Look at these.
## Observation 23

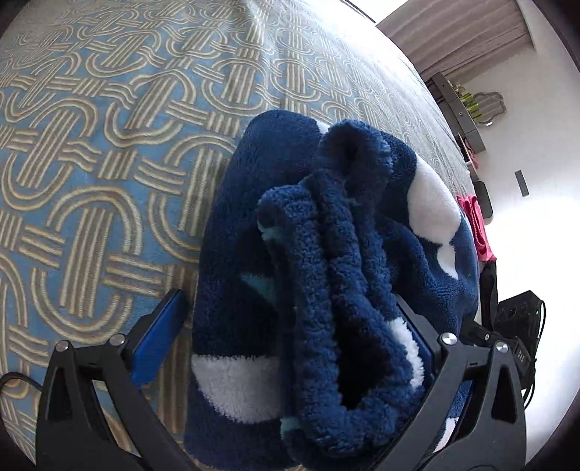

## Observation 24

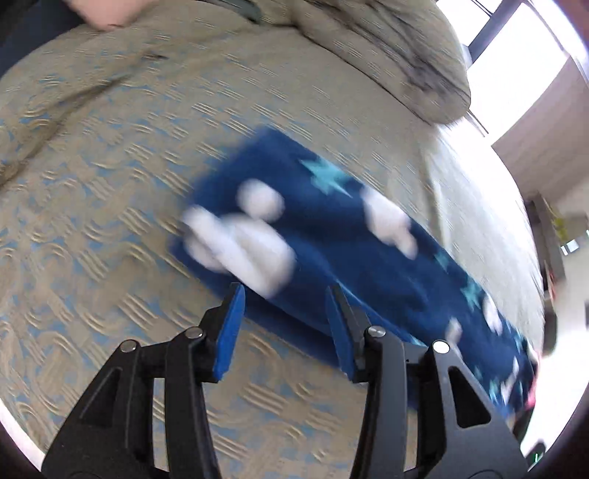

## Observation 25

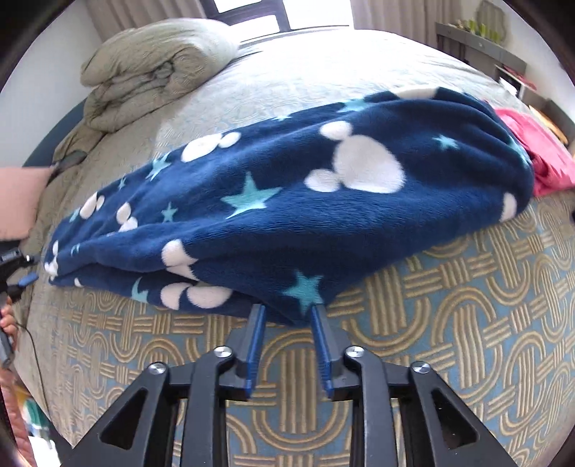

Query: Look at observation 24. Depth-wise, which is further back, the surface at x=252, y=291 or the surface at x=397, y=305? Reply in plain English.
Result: Of the pair the surface at x=252, y=291 and the surface at x=397, y=305, the one farther out is the surface at x=397, y=305.
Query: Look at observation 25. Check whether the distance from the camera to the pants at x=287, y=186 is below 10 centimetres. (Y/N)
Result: N
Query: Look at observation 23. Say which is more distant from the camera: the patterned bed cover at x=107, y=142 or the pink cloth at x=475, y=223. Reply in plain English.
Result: Of the patterned bed cover at x=107, y=142 and the pink cloth at x=475, y=223, the more remote from the camera is the pink cloth.
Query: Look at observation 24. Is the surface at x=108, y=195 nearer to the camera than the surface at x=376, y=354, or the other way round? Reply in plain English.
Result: Looking at the surface at x=376, y=354 and the surface at x=108, y=195, the camera sits closer to the surface at x=376, y=354.
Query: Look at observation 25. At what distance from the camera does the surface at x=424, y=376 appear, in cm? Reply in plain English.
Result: From where the picture was taken, the surface at x=424, y=376 is about 6.0 centimetres away.
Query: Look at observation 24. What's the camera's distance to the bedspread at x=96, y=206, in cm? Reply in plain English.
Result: The bedspread at x=96, y=206 appears at a camera distance of 15.5 centimetres.
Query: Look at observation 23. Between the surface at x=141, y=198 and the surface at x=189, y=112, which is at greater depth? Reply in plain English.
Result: Of the surface at x=141, y=198 and the surface at x=189, y=112, the camera is farther from the surface at x=189, y=112.
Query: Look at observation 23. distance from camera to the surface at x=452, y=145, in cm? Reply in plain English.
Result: From where the picture was taken, the surface at x=452, y=145 is about 66.7 centimetres away.
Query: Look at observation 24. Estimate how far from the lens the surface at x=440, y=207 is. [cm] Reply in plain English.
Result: By my estimate, the surface at x=440, y=207 is 32.1 centimetres from the camera.
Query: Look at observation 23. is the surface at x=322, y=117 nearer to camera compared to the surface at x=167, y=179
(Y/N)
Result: N
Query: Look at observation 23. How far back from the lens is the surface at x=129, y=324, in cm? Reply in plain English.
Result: From the lens, the surface at x=129, y=324 is about 9.7 centimetres away.
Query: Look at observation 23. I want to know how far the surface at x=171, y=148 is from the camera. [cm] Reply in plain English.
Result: The camera depth at the surface at x=171, y=148 is 13.4 centimetres.
